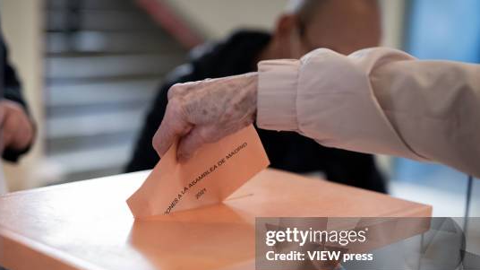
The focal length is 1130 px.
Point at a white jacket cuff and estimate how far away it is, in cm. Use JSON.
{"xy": [278, 95], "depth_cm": 131.8}
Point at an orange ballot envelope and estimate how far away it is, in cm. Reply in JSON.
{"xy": [200, 176], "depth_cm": 140.0}
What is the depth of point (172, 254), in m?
1.22
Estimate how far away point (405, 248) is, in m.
1.42
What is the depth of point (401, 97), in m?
1.28
